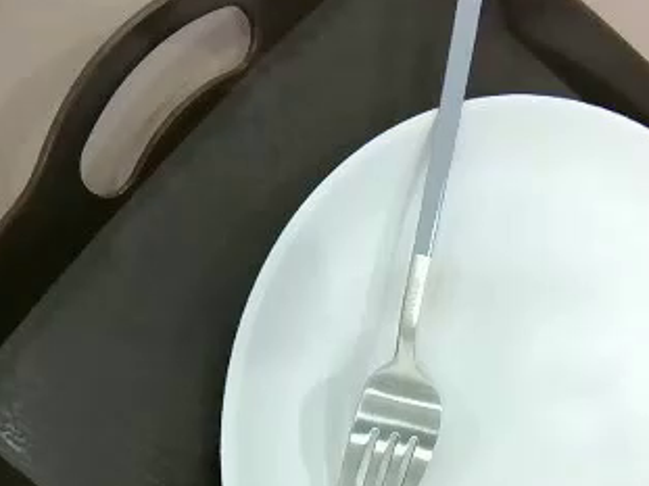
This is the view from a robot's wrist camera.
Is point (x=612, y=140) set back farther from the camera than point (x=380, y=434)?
yes

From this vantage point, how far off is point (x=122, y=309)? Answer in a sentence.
Point (x=122, y=309) has a depth from the camera of 9.5 in.

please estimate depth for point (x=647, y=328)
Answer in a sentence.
The camera sees point (x=647, y=328) at a depth of 10.8 in.

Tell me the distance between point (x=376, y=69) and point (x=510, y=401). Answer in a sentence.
The Euclidean distance from point (x=376, y=69) to point (x=510, y=401) measures 5.2 in.

